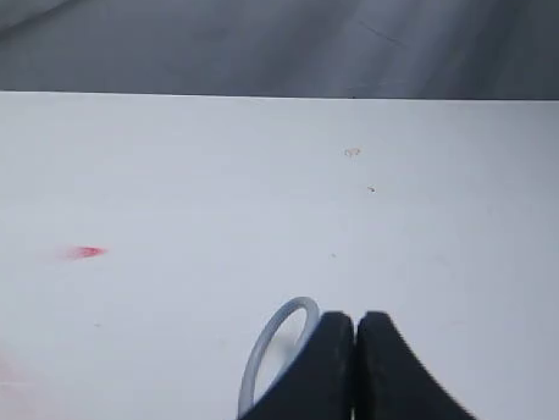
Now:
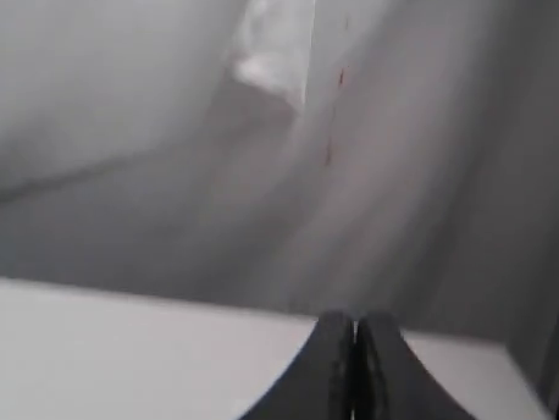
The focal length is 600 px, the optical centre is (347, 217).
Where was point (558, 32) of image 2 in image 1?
out of view
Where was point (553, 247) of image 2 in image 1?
out of view
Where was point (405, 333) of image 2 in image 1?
[475, 100]
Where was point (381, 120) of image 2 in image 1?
out of view
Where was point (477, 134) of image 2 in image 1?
out of view
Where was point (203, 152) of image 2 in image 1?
out of view
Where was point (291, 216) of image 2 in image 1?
out of view
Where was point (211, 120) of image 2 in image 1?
out of view
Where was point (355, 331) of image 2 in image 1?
on the gripper
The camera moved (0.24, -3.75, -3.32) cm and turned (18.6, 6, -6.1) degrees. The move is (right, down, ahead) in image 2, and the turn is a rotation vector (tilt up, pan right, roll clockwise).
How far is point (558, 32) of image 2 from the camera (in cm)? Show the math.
Match in image 1: out of view, so can't triangulate
Estimated depth ≈ 97.5 cm
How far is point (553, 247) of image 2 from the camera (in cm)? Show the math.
Match in image 1: out of view, so can't triangulate
Estimated depth ≈ 110.4 cm
